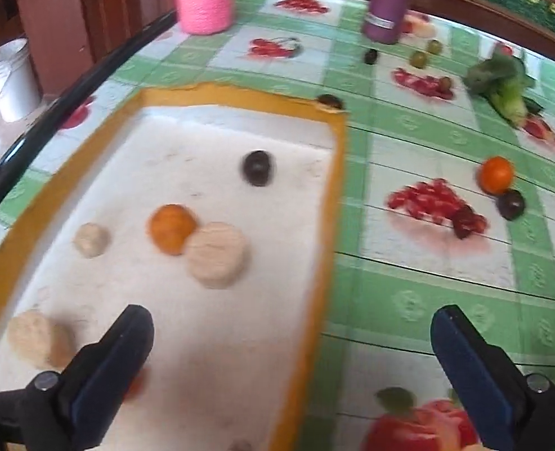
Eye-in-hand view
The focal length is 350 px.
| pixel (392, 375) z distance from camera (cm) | 18.3 |
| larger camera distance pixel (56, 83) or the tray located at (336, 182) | pixel (56, 83) |
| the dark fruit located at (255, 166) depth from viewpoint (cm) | 24.7 |
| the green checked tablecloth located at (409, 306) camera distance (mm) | 211 |
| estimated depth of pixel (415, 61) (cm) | 40.4 |
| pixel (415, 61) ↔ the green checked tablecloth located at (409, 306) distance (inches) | 13.8 |
